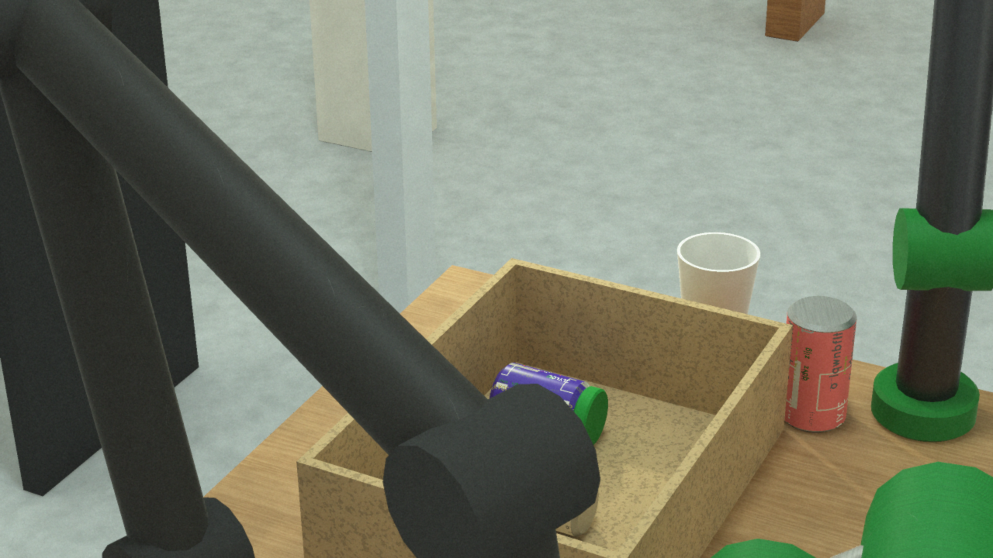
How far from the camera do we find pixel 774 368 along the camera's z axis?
161.3 cm

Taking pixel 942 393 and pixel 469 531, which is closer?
pixel 469 531

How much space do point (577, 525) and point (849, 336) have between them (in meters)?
0.335

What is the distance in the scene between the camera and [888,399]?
1681 millimetres

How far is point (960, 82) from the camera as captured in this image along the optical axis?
1540mm

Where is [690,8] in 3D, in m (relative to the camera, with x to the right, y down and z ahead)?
(0.586, -0.821, 5.219)

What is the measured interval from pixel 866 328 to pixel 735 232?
480mm

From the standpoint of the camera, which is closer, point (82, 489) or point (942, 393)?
point (942, 393)

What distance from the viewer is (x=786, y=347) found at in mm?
1634

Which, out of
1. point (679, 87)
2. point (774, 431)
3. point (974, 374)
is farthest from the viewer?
point (679, 87)

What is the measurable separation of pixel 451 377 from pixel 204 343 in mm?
2642

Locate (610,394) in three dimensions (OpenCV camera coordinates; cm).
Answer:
(11.5, 11.8, 174.9)

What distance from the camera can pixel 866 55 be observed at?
15.998 feet

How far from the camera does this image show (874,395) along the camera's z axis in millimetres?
1703

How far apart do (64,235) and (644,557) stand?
517mm

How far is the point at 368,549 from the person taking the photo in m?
1.457

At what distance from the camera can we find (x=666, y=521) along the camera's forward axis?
1.408m
